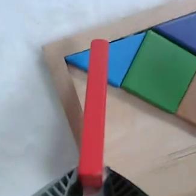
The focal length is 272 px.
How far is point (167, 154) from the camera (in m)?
0.152
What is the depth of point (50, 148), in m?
0.152
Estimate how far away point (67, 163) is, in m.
0.153
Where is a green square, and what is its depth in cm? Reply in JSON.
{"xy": [161, 70], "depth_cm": 14.3}
